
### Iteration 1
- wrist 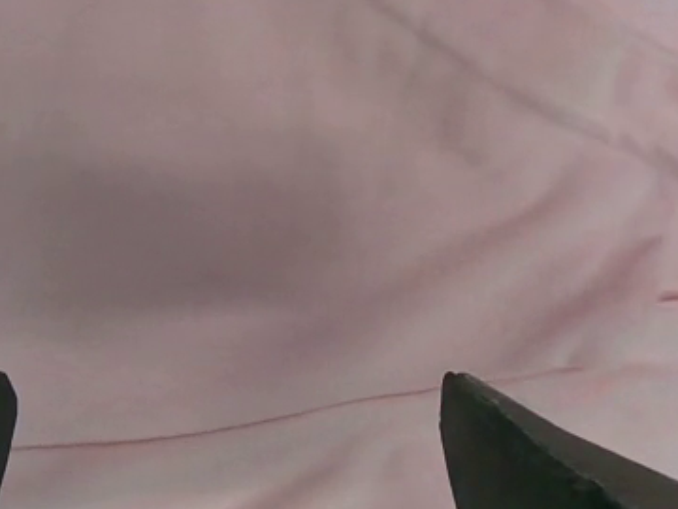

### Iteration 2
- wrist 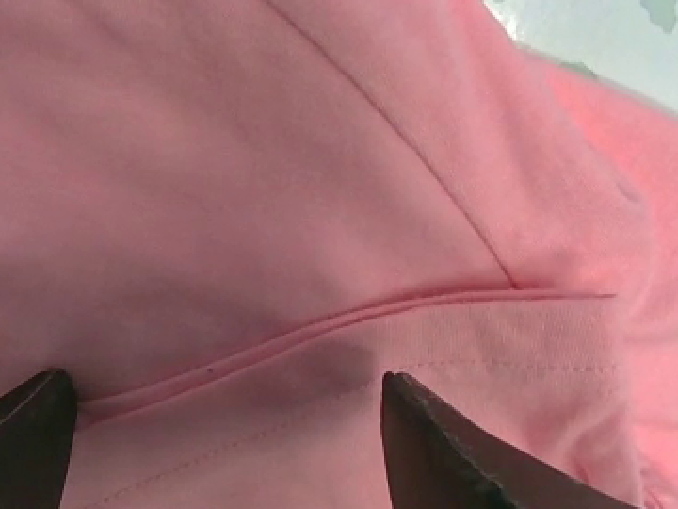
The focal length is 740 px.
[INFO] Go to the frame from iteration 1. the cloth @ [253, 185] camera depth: 0.180m
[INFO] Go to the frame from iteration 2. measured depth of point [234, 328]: 0.150m
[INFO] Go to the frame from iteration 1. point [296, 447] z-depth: 0.209m
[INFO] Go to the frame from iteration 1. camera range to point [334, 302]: 0.196m
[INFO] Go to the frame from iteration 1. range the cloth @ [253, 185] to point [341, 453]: 0.084m
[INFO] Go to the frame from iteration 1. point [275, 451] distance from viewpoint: 0.208m
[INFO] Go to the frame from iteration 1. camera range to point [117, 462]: 0.199m
